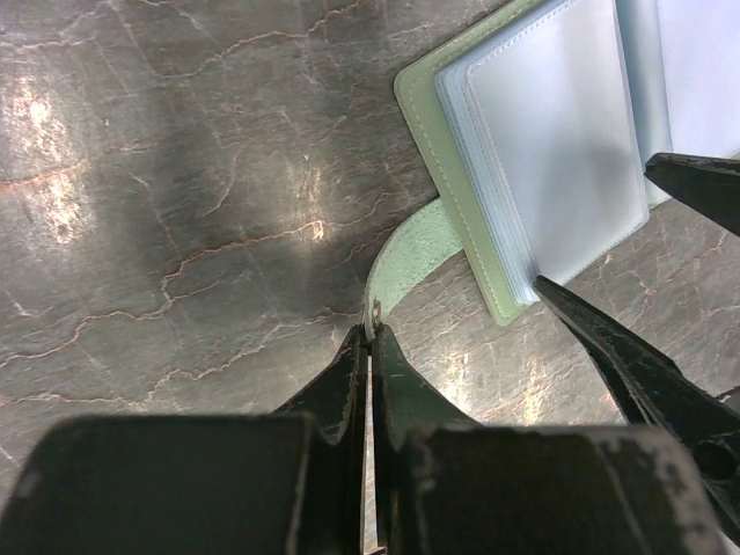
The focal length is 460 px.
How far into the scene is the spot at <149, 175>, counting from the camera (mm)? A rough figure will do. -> 114 millimeters
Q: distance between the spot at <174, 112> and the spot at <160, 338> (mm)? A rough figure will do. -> 62 millimeters
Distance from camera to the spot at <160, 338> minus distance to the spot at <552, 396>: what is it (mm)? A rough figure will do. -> -90 millimeters
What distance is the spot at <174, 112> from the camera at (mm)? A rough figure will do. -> 111 millimeters
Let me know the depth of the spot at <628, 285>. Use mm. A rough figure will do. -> 212 millimeters
